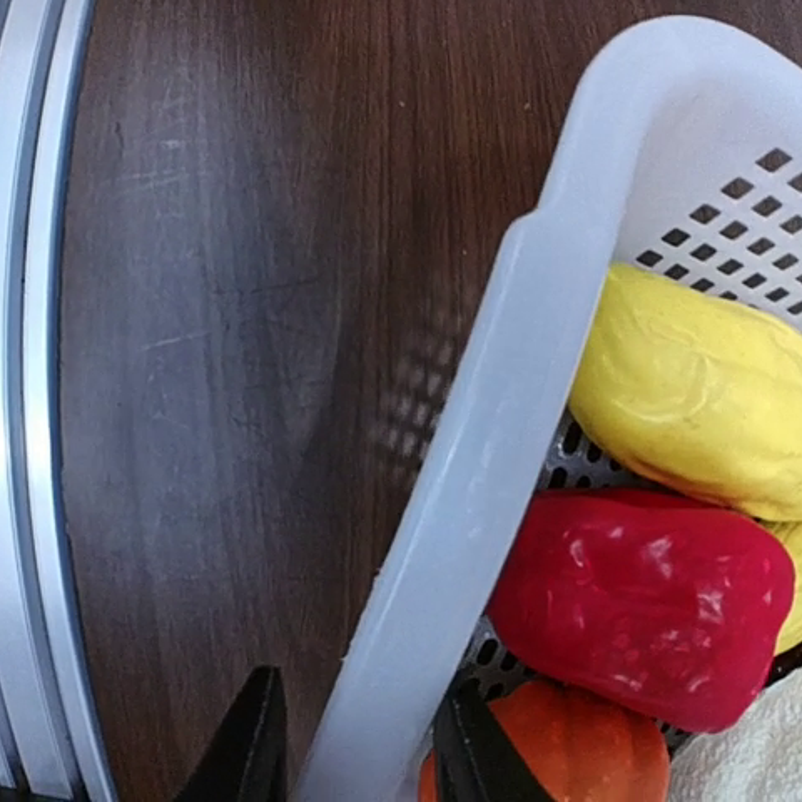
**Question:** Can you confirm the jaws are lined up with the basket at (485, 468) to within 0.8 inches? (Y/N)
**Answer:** N

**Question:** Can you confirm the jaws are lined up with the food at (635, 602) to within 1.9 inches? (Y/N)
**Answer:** N

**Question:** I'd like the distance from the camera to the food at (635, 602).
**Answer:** Estimated at 4.8 inches.

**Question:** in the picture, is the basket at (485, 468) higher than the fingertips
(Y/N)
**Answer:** Y.

